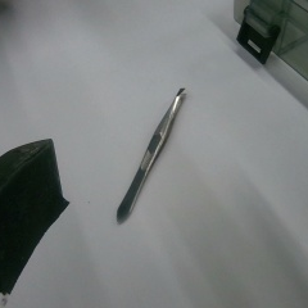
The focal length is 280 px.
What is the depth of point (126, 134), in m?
0.172
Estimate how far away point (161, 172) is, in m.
0.157
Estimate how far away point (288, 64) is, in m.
0.178
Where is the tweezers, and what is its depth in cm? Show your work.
Location: (153, 154)
Edge pixels: (118, 222), (183, 88)
Apparent size = √((183 − 118)² + (222 − 88)²) = 149 px
True size ≈ 9.1 cm
Distance = focal length × true size ÷ apparent size = 280 × 9.1 ÷ 149 = 17.1 cm
